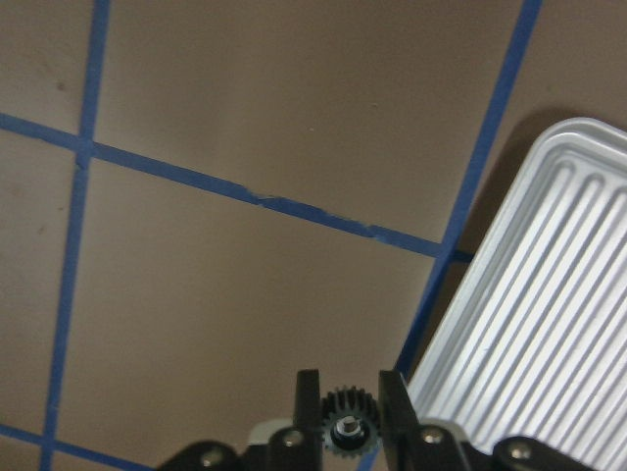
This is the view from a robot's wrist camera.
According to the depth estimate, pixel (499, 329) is 30 centimetres from the camera.
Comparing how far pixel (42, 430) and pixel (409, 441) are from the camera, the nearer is pixel (409, 441).
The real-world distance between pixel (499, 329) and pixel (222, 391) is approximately 20 centimetres.
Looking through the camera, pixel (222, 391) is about 33 centimetres away.
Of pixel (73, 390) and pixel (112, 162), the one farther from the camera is pixel (73, 390).
